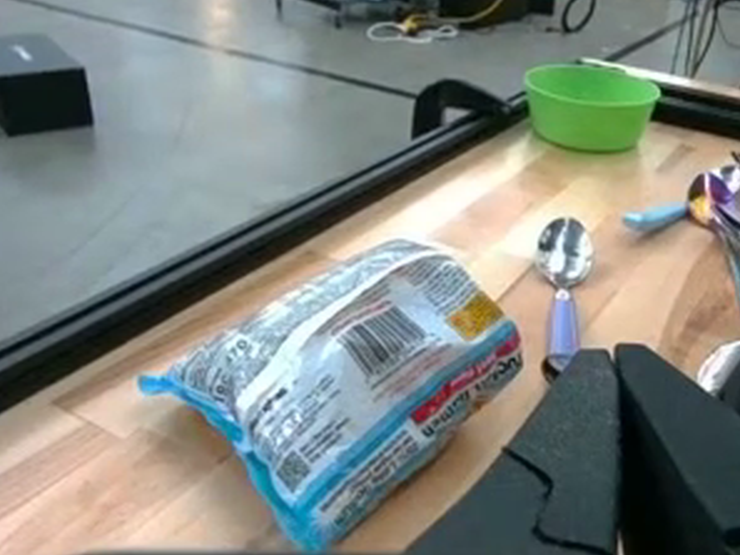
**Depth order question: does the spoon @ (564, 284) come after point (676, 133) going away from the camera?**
No.

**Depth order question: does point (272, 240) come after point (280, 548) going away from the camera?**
Yes.

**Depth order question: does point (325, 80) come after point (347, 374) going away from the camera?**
Yes.

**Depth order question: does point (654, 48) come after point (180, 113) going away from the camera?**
Yes.

